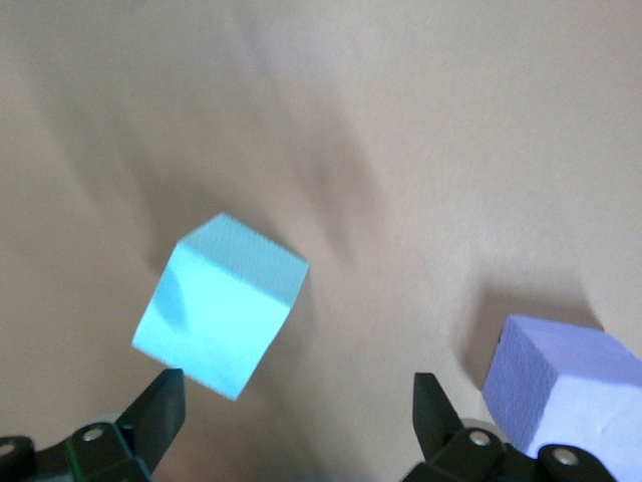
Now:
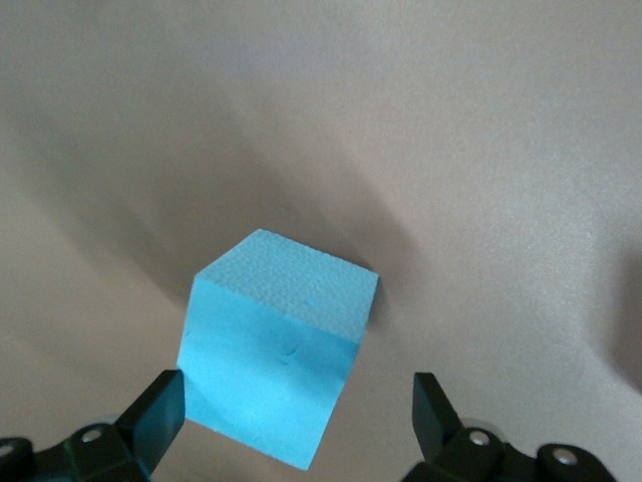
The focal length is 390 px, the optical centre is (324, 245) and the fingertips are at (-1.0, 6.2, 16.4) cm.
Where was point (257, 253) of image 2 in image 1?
[221, 233]
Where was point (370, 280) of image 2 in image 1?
[303, 267]
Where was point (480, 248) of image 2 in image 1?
[390, 260]
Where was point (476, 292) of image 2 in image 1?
[381, 292]
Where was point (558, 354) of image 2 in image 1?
[428, 350]
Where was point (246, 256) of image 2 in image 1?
[213, 233]
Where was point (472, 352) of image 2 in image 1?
[369, 338]
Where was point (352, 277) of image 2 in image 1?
[290, 263]
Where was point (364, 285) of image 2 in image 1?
[298, 270]
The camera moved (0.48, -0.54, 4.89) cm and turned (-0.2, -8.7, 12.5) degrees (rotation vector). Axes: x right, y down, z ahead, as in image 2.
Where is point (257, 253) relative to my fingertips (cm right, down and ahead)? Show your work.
In image 1: (221, 233)
Lens distortion: small
Corrected for the turn = (221, 233) rotated by (0.2, 8.7, -12.5) degrees = (282, 248)
Shift in x = 282 - 257 = 25 px
Pixels from centre = 282 - 324 = -42 px
Depth = (focal length * move right - pixels from centre * move ahead) / shift = (390 * 0.48 - (-42) * 4.89) / 25 = (187.2 - (-205.38)) / 25 = 392.58 / 25 = 15.7 cm
Right of the camera = (x - centre x) * depth / focal length = (257 - 324) * 15.7 / 390 = -2.7 cm
Down from the camera = (y - centre y) * depth / focal length = (253 - 245) * 15.7 / 390 = 0.3 cm
Offset = (right, down, depth) - fingertips = (-2.7, 0.3, 15.7) - (-1.0, 6.2, 16.4) = (-1.7, -5.9, -0.7) cm
Between the fingers? no
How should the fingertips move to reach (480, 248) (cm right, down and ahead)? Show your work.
In image 1: (390, 260)
Lens distortion: small
Corrected for the turn = (390, 260) rotated by (0.2, 8.7, -12.5) degrees = (454, 237)
Shift in x = 454 - 480 = -26 px
Pixels from centre = 454 - 324 = 130 px
Depth = (focal length * move right - pixels from centre * move ahead) / shift = (390 * 0.48 - 130 * 4.89) / (-26) = (187.2 - 635.7) / (-26) = -448.5 / (-26) = 17.2 cm
Right of the camera = (x - centre x) * depth / focal length = (480 - 324) * 17.2 / 390 = 6.9 cm
Down from the camera = (y - centre y) * depth / focal length = (248 - 245) * 17.2 / 390 = 0.1 cm
Offset = (right, down, depth) - fingertips = (6.9, 0.1, 17.2) - (-1.0, 6.2, 16.4) = (7.9, -6.1, 0.8) cm
Between the fingers? no
